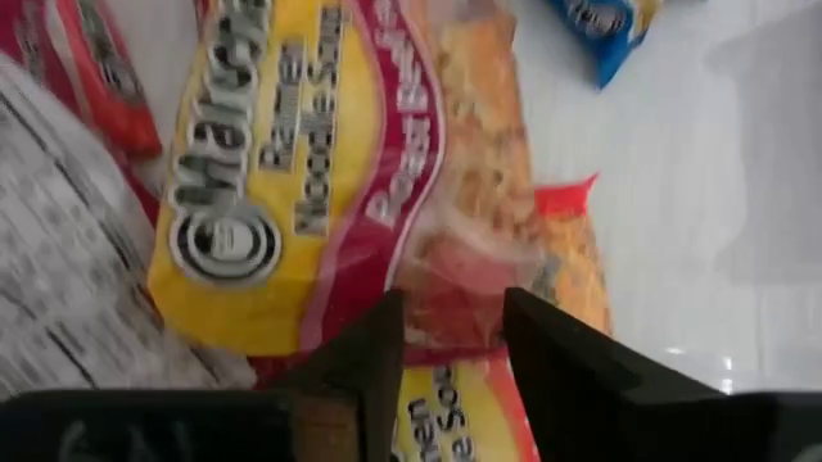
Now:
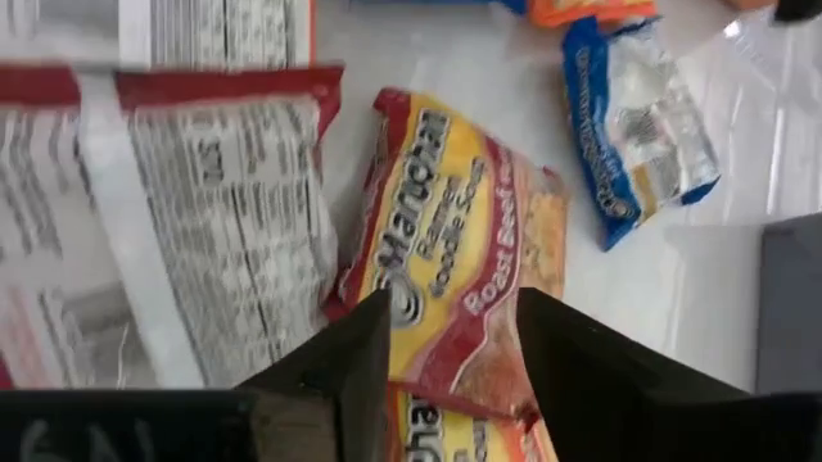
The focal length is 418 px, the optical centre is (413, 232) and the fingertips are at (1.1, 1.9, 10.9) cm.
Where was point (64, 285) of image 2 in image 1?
out of view
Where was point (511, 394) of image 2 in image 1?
[476, 318]
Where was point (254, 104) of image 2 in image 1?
out of view
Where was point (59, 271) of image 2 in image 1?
out of view
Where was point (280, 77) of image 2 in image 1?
out of view
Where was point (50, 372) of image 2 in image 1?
out of view
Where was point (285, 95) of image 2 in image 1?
out of view
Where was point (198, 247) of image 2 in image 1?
out of view
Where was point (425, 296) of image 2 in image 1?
[283, 225]
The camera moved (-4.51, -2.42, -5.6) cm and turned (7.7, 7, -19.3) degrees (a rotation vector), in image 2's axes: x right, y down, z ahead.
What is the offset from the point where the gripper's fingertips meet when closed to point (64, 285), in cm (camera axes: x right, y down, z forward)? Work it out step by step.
Same point in image 1: out of view, so can't triangulate
Depth by eye ≈ 10.1 cm
Right of the camera = (x - centre x) × depth / focal length = (64 - 413) × 10.1 / 418 = -8.4 cm
Down from the camera = (y - centre y) × depth / focal length = (285 - 232) × 10.1 / 418 = 1.3 cm
Offset = (right, down, depth) - fingertips = (-8.4, 1.3, 10.1) - (1.1, 1.9, 10.9) = (-9.5, -0.6, -0.8) cm
Would the fingertips close on that exact spot? no
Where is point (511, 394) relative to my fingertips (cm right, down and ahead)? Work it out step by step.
Same point in image 1: (476, 318)
Lens distortion: small
Corrected for the turn = (476, 318) rotated by (-7.7, -7, 19.3) degrees = (384, 385)
Parallax in x = 384 - 511 = -127 px
Pixels from centre = 384 - 413 = -29 px
Depth = (focal length × move right - pixels from centre × move ahead) / parallax = (418 × (-4.51) - (-29) × (-5.6)) / (-127) = (-1885.18 - 162.4) / (-127) = -2047.58 / (-127) = 16.1 cm
Right of the camera = (x - centre x) × depth / focal length = (511 - 413) × 16.1 / 418 = 3.8 cm
Down from the camera = (y - centre y) × depth / focal length = (394 - 232) × 16.1 / 418 = 6.2 cm
Offset = (right, down, depth) - fingertips = (3.8, 6.2, 16.1) - (1.1, 1.9, 10.9) = (2.7, 4.3, 5.2) cm
Would the fingertips close on that exact spot? no
